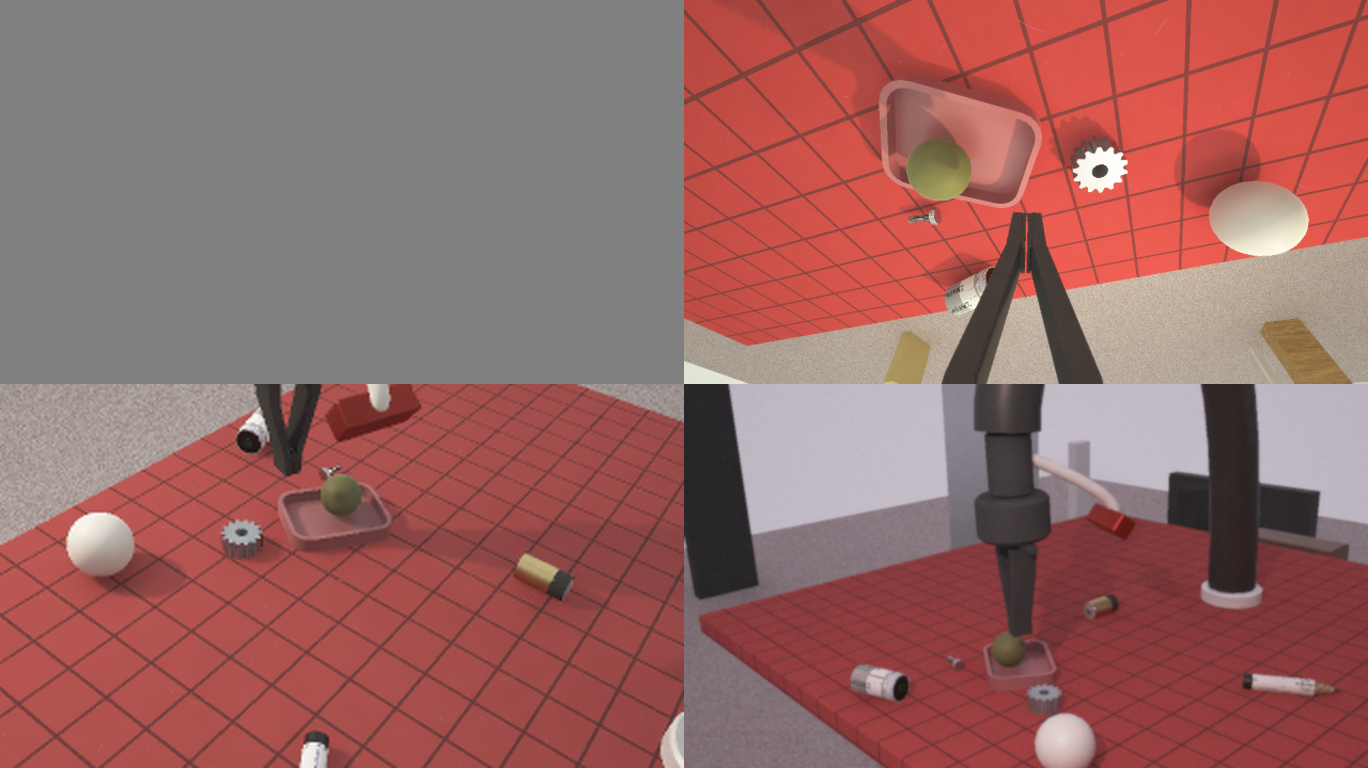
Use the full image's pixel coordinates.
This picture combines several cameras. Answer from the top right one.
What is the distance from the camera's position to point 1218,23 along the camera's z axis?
14.8cm

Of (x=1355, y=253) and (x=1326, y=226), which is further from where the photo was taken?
(x=1355, y=253)

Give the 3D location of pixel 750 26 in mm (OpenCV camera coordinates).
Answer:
(-159, -96, 151)

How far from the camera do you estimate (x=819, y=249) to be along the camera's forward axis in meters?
0.27

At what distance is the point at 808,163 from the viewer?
0.682 feet

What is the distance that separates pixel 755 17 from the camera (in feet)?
0.49

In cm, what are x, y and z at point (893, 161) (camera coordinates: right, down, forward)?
(-9.9, -2.3, 19.5)

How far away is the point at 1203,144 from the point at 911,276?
0.31 m

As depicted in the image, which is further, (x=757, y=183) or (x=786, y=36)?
(x=757, y=183)

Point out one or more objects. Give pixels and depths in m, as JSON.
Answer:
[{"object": "battery", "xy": [967, 292], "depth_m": 0.272}, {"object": "ball", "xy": [938, 170], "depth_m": 0.161}, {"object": "gear", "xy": [1093, 158], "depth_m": 0.182}, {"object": "tray", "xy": [965, 126], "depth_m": 0.184}, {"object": "bolt", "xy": [932, 217], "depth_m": 0.225}]

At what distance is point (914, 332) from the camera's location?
2354mm

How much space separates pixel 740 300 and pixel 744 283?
4.8 centimetres

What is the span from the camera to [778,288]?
1.041ft

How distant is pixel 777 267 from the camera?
0.29 metres

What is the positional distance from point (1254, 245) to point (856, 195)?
31.3 centimetres

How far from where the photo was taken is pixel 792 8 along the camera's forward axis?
5.74 inches

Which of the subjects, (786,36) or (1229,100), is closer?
(786,36)

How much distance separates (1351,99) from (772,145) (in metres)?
0.41
